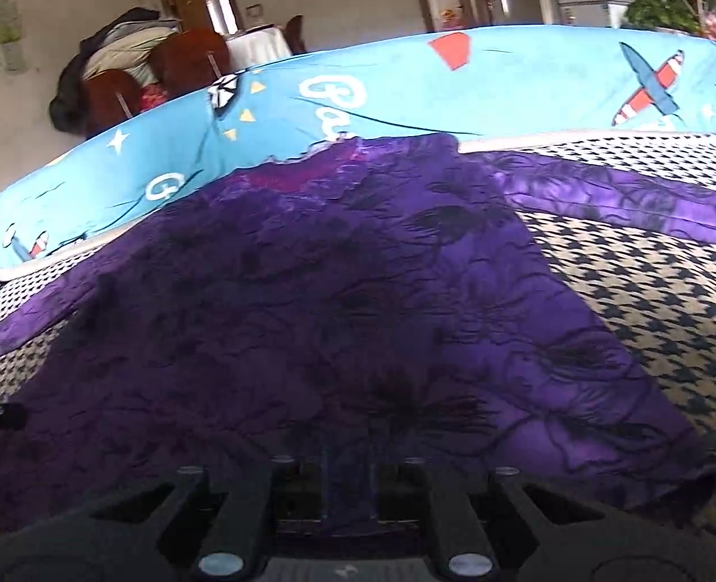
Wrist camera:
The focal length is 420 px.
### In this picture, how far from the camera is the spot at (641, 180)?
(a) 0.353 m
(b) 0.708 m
(a) 0.353 m

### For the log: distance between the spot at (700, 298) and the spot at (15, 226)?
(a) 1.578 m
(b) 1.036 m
(b) 1.036 m

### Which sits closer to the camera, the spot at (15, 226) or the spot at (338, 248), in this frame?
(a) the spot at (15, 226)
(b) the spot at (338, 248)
(b) the spot at (338, 248)

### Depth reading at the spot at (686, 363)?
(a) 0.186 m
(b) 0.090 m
(a) 0.186 m

